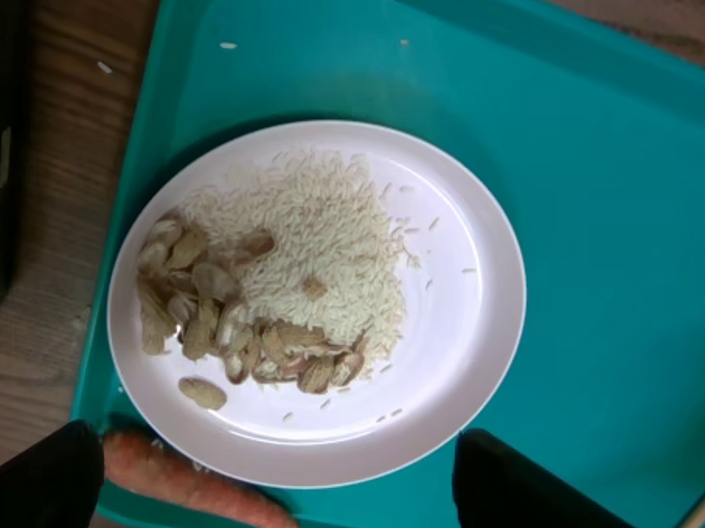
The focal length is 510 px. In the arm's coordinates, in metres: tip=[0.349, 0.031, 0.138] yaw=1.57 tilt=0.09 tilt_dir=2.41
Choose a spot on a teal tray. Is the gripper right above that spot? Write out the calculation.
Teal tray: pixel (614, 142)
Where the gripper would land: (260, 232)
Error right in the picture ≈ 0.155 m
Error up in the picture ≈ 0.038 m
Picture right, in the arm's axes = (cos(yaw), sin(yaw)) = (cos(1.57), sin(1.57)) = (0.001, 1.000)
Picture up, in the arm's axes = (-sin(yaw), cos(yaw)) = (-1.000, 0.001)
Move = error right * picture right + error up * picture up = 0.155 * (0.001, 1.000) + 0.038 * (-1.000, 0.001) = (-0.038, 0.155) m
Target = tip + move = (0.349, 0.031) + (-0.038, 0.155) = (0.311, 0.186) m
Length of the move = sqrt((-0.038)^2 + 0.155^2) = 0.160 m
Lined up (within 0.02 m)? 0.160 >= 0.02, so no
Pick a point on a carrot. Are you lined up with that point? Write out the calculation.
Carrot: pixel (148, 469)
Where the gripper would land: (260, 232)
Error right in the picture ≈ -0.059 m
Error up in the picture ≈ -0.125 m
Picture right, in the arm's axes = (cos(yaw), sin(yaw)) = (cos(1.57), sin(1.57)) = (0.001, 1.000)
Picture up, in the arm's axes = (-sin(yaw), cos(yaw)) = (-1.000, 0.001)
Move = error right * picture right + error up * picture up = -0.059 * (0.001, 1.000) + (-0.125) * (-1.000, 0.001) = (0.125, -0.059) m
Target = tip + move = (0.349, 0.031) + (0.125, -0.059) = (0.474, -0.028) m
Length of the move = sqrt(0.125^2 + (-0.059)^2) = 0.138 m
Lined up (within 0.02 m)? 0.138 >= 0.02, so no
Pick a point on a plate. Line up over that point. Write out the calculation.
Plate: pixel (342, 441)
Where the gripper would land: (260, 232)
Error right in the picture ≈ 0.043 m
Error up in the picture ≈ -0.121 m
Picture right, in the arm's axes = (cos(yaw), sin(yaw)) = (cos(1.57), sin(1.57)) = (0.001, 1.000)
Picture up, in the arm's axes = (-sin(yaw), cos(yaw)) = (-1.000, 0.001)
Move = error right * picture right + error up * picture up = 0.043 * (0.001, 1.000) + (-0.121) * (-1.000, 0.001) = (0.121, 0.043) m
Target = tip + move = (0.349, 0.031) + (0.121, 0.043) = (0.470, 0.074) m
Length of the move = sqrt(0.121^2 + 0.043^2) = 0.128 m
Lined up already (within 0.02 m)? 0.128 >= 0.02, so no
